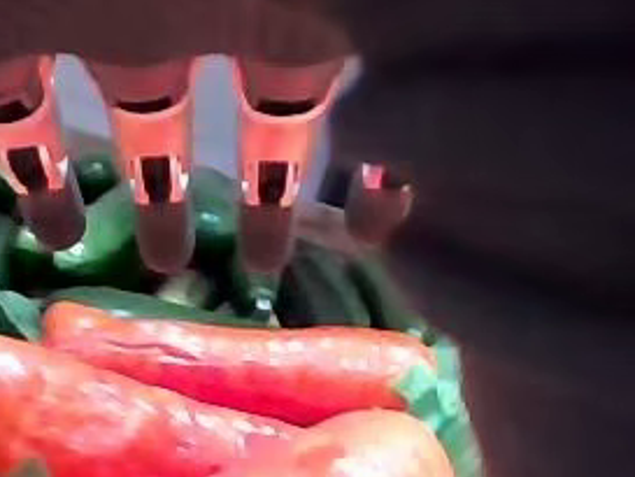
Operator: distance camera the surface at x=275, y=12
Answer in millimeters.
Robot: I'd estimate 82 mm.
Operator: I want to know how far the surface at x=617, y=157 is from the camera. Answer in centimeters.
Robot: Around 5.5 cm.
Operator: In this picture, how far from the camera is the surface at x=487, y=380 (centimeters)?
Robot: About 6.5 cm.
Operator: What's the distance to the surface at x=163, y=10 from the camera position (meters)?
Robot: That's 0.082 m.
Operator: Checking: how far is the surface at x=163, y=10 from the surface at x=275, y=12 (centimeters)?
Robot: They're about 1.2 cm apart.
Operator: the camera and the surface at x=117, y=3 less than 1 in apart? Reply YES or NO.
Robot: NO
